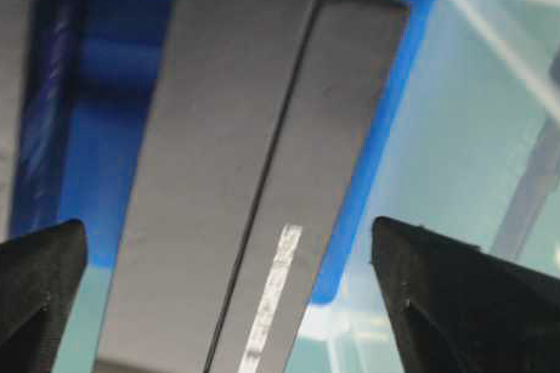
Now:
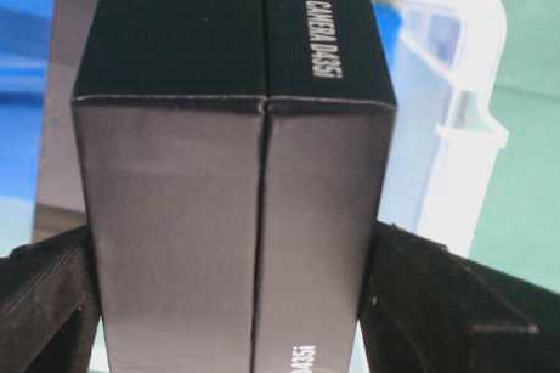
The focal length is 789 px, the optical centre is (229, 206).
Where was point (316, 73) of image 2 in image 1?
moved
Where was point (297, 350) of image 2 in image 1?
moved
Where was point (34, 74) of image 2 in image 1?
out of view
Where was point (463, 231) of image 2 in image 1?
out of view
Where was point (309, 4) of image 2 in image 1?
out of view
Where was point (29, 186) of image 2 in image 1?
out of view
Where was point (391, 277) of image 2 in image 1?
on the gripper
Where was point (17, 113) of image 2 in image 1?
out of view
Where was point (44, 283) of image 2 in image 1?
on the gripper
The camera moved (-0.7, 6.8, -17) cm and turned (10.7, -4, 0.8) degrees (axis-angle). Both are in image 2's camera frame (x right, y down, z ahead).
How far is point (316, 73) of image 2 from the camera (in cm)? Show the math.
In image 1: it moved, so can't triangulate
Depth: about 11.0 cm
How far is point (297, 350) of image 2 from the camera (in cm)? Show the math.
In image 1: it moved, so can't triangulate
Depth: about 14.7 cm
